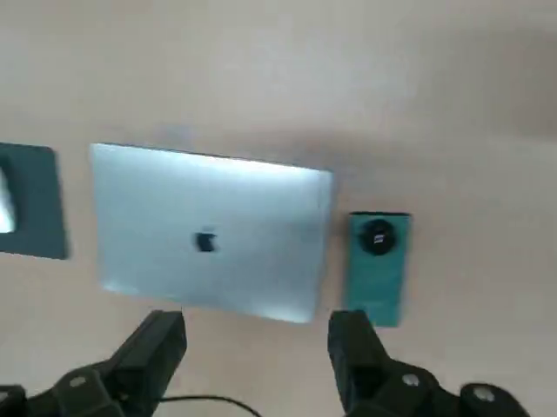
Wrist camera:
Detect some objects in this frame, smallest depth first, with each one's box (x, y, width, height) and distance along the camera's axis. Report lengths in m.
teal smartphone: [343, 212, 69, 115], 0.402 m
silver laptop: [91, 143, 241, 179], 0.425 m
dark gray mouse pad: [0, 143, 68, 116], 0.453 m
white computer mouse: [0, 167, 16, 66], 0.462 m

